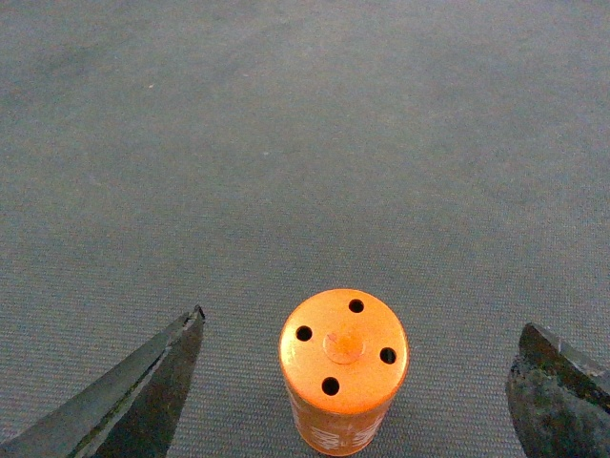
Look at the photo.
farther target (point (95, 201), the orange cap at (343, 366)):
Point (95, 201).
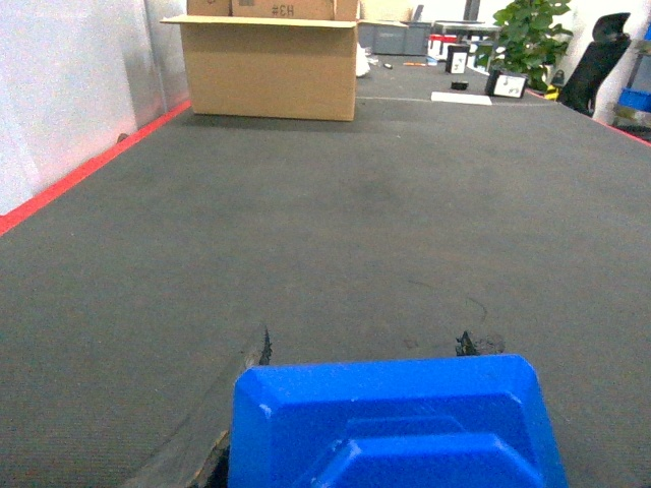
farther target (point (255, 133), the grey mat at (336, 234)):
Point (255, 133).
